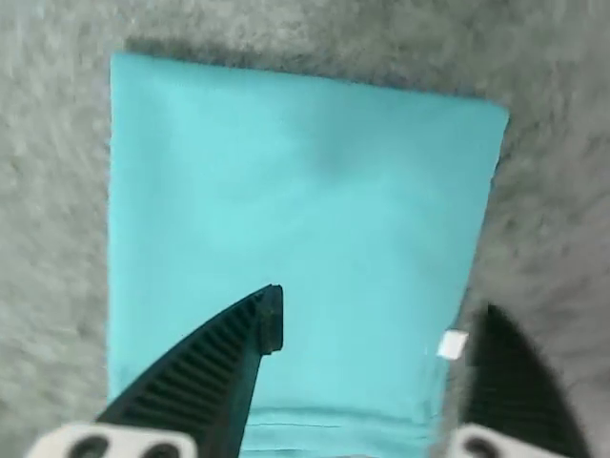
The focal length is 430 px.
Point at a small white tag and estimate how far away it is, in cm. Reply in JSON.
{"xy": [453, 343], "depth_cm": 20.2}
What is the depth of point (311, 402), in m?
0.218
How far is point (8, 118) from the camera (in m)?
0.178
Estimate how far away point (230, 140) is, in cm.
16.7
